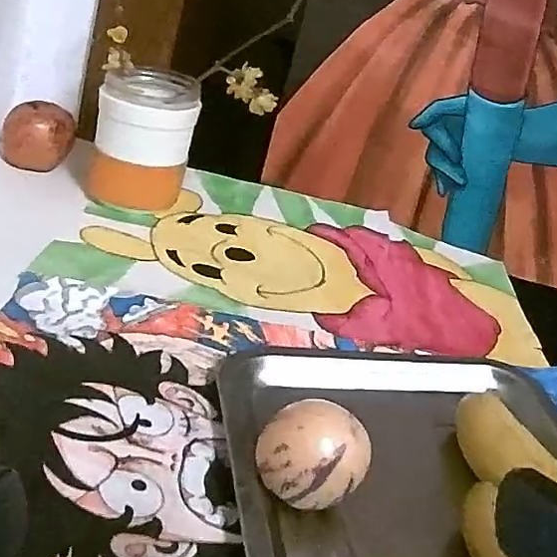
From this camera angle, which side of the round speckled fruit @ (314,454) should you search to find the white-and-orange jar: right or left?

Left.

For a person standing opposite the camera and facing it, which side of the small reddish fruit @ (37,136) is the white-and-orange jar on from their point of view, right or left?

Left.

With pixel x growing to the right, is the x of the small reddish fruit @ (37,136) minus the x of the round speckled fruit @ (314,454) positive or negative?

Negative.

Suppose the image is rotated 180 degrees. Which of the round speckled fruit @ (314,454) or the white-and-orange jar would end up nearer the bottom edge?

The white-and-orange jar.

